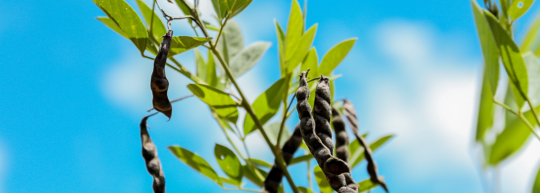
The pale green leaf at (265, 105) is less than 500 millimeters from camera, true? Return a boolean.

true

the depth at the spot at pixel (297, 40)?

296 millimeters.

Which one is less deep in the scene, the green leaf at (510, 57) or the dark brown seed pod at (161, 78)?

The closer one is the dark brown seed pod.

